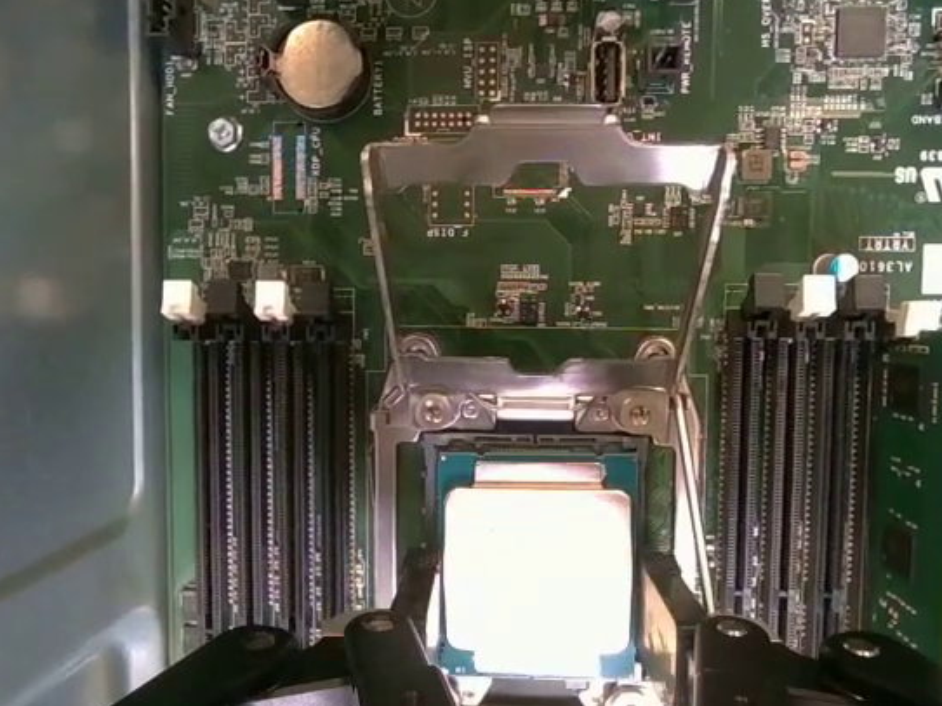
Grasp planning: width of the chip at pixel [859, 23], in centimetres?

1.1cm

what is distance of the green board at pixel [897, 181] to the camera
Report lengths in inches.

6.1in

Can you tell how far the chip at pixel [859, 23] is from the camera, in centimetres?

15.3cm

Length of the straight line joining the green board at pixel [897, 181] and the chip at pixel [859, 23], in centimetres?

3.7cm

